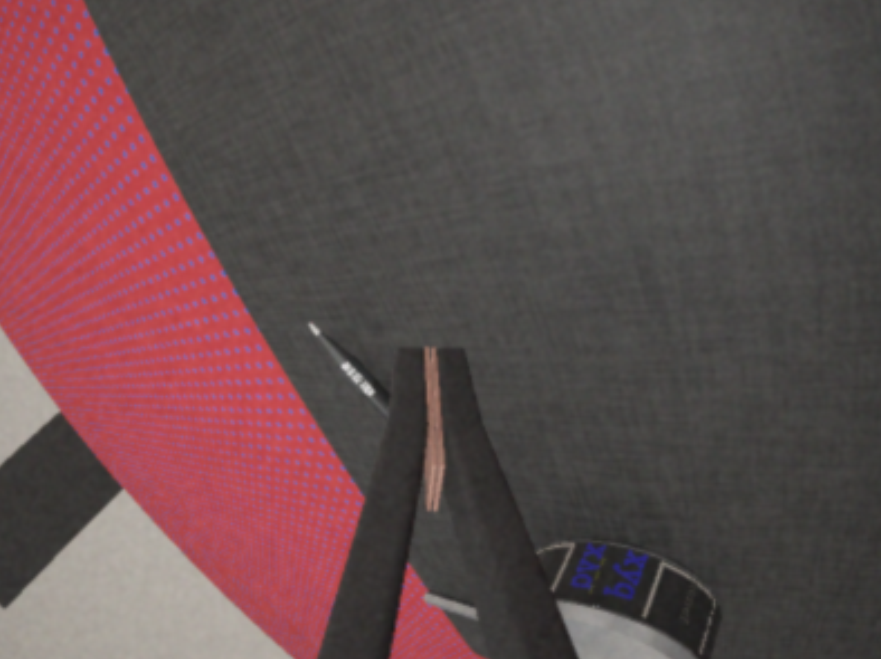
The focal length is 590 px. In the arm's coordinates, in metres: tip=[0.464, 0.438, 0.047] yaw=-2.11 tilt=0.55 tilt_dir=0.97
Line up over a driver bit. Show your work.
Driver bit: at (450, 604)
Where the gripper would land: (485, 297)
Error right in the picture ≈ 0.011 m (measured parallel to the ground, though from here the point appears left of the landing spot)
Error up in the picture ≈ -0.208 m
Picture right, in the arm's axes = (cos(yaw), sin(yaw)) = (cos(-2.11), sin(-2.11)) = (-0.513, -0.858)
Picture up, in the arm's axes = (-sin(yaw), cos(yaw)) = (0.858, -0.513)
Move = error right · picture right + error up · picture up = 0.011 · (-0.513, -0.858) + (-0.208) · (0.858, -0.513) = (-0.184, 0.097) m
New position = tip + move = (0.464, 0.438) + (-0.184, 0.097) = (0.280, 0.535) m
Distance to move = √((-0.184)² + 0.097²) = 0.208 m
Lined up before the move (within 0.02 m)? 0.208 ≥ 0.02, so no
